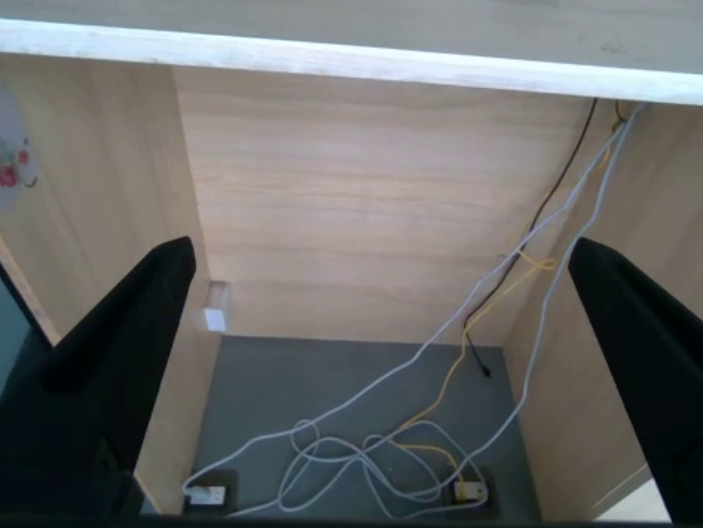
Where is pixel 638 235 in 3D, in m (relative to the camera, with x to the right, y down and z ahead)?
(0.462, -0.045, 0.798)

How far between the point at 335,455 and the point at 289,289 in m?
0.386

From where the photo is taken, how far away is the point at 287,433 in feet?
3.689

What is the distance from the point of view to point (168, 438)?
0.903 metres

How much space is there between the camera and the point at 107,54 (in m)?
0.267

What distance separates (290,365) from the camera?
123.1 cm

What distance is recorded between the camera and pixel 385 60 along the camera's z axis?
0.868 ft

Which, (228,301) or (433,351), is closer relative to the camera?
(228,301)

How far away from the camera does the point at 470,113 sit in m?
0.852

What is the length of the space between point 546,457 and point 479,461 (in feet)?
0.473

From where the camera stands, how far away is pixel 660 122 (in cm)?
76.3

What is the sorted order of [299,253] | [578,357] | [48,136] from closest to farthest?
[48,136], [578,357], [299,253]

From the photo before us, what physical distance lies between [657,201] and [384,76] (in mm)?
664

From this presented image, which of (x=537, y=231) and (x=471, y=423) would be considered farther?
(x=471, y=423)

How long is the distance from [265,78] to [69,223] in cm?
42.3

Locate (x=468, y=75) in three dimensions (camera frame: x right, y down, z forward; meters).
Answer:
(0.064, -0.101, 0.269)

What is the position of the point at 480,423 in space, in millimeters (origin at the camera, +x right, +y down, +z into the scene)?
(308, 375, 1167)

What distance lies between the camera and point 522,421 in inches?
45.64

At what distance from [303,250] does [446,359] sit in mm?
478

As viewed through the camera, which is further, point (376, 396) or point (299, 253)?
point (376, 396)

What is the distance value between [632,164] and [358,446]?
0.784 metres

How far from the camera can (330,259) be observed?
1.087 metres

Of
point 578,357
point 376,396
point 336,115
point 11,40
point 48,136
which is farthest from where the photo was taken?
point 376,396
